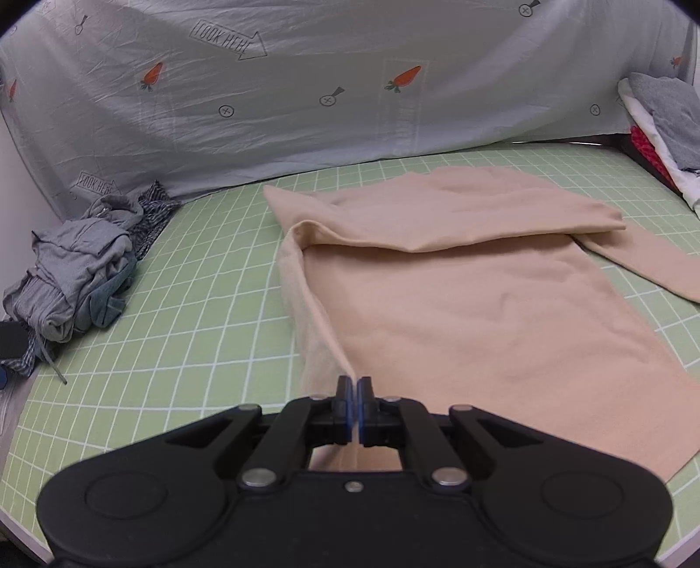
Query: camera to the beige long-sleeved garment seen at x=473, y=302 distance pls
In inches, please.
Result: 10.8
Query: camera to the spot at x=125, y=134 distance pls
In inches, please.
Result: 19.5
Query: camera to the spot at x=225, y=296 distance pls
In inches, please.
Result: 13.9
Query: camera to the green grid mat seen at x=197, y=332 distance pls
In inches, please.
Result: 12.4
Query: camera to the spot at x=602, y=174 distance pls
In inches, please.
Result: 17.3
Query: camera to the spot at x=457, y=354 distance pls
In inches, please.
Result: 9.5
